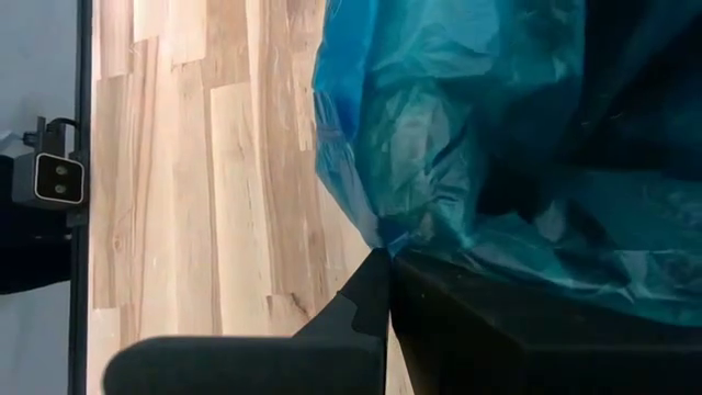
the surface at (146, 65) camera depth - 37.6 cm
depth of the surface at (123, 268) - 34.4 cm
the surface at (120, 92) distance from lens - 37.7 cm
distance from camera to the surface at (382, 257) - 9.5 cm
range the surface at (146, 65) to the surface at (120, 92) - 4.1 cm
